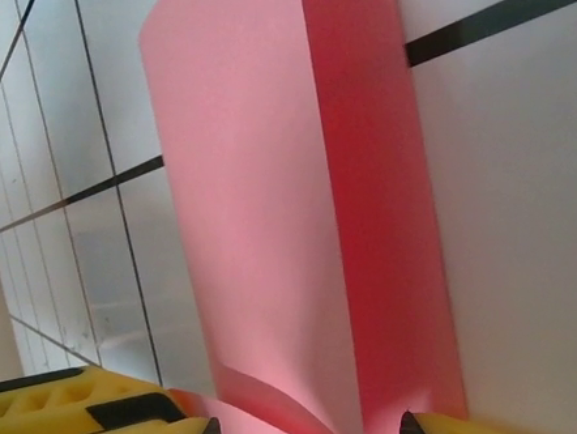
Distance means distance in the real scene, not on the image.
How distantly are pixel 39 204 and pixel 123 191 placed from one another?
0.172 m

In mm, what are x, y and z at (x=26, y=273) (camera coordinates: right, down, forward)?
(-235, 51, 463)

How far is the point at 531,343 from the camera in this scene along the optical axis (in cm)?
7.7

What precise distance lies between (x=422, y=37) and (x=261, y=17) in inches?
1.12

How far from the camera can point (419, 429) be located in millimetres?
78

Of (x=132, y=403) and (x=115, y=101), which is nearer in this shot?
(x=132, y=403)

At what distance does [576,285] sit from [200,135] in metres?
0.089

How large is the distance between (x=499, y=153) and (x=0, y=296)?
71.9 cm

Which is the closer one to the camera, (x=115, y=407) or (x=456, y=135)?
(x=456, y=135)

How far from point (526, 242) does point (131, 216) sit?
0.167 meters

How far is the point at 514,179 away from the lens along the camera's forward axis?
0.075m

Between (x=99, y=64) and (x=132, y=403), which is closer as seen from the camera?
(x=132, y=403)

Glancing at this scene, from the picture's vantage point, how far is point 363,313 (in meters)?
0.089

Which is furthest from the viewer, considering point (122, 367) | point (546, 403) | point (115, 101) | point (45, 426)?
point (122, 367)

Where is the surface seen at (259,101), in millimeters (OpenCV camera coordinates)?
(-6, -22, 99)

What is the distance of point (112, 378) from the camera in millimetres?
150

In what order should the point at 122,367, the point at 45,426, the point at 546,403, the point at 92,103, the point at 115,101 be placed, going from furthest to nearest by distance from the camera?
the point at 122,367 > the point at 92,103 > the point at 115,101 > the point at 45,426 > the point at 546,403

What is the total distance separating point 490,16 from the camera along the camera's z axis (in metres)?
0.074

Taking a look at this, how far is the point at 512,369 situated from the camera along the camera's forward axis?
0.264ft

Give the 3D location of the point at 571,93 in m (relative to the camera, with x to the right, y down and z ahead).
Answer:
(0.037, -0.016, 0.067)

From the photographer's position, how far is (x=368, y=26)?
8.6cm

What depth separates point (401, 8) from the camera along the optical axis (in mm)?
87
